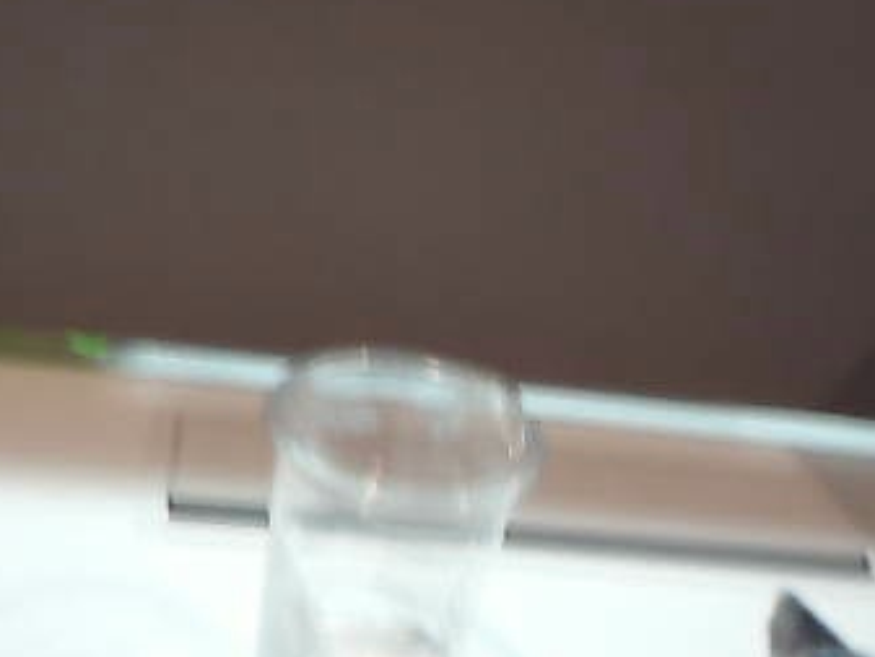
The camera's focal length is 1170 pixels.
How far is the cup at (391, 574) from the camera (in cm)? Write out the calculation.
True size ~ 7.4 cm
Endpoints: (266, 566), (486, 581)
Size in the image = sqrt((486 - 266)**2 + (581 - 566)**2) = 221 px
Depth = focal length * true size / size in the image = 1170 * 7.4 / 221 = 39.2 cm
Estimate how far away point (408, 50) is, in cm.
63.3
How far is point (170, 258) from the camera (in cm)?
65.9
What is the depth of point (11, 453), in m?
0.59
